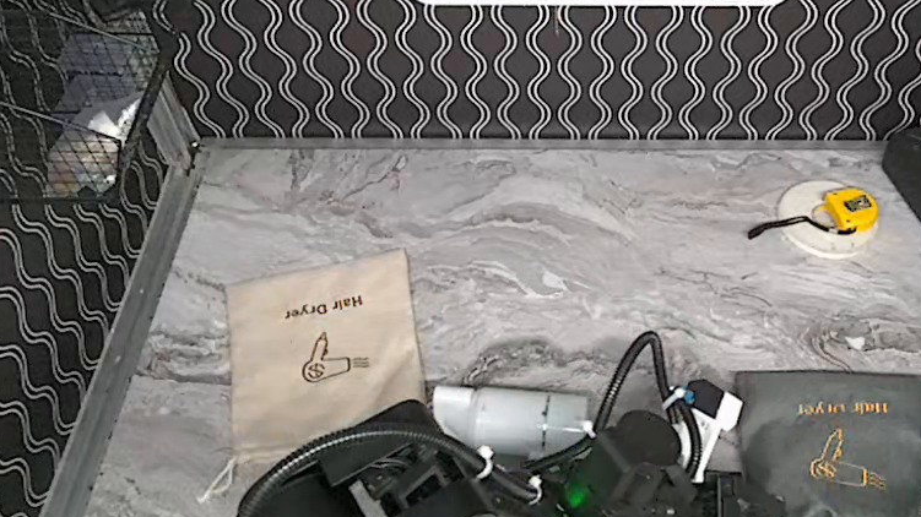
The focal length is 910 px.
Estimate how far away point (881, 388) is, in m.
0.935
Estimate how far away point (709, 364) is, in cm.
101.2
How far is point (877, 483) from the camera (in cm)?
85.9
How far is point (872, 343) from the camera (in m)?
1.040
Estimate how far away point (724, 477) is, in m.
0.783
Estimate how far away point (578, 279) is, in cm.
109.2
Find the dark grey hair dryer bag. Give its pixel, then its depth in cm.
(838, 458), 88.1 cm
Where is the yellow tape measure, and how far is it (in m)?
(854, 210), 1.125 m
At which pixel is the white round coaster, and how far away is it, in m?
(805, 199), 1.168 m
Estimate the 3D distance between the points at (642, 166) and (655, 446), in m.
0.556
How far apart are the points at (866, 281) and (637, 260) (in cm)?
27.6
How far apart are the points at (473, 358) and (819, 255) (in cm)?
43.7
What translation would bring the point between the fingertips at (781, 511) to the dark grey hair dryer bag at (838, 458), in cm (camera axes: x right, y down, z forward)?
6.1, -4.3, 2.7
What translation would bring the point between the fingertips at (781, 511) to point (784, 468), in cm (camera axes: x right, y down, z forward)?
1.1, -3.1, 3.6
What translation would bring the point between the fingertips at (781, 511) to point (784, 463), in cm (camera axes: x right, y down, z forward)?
1.3, -3.4, 4.5
